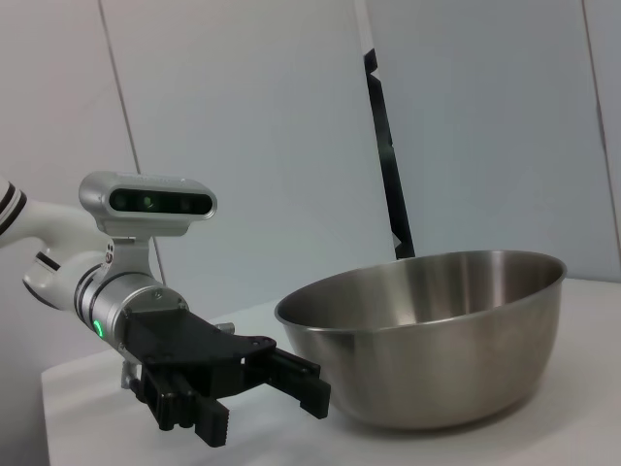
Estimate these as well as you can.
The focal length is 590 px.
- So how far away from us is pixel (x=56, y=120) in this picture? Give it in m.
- around 0.786 m
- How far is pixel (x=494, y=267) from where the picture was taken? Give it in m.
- around 0.514 m
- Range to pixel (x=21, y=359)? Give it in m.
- around 0.787 m
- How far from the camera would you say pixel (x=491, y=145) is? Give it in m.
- around 0.773 m
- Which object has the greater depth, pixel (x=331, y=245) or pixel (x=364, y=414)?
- pixel (x=331, y=245)
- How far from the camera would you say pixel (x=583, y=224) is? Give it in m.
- around 0.692 m
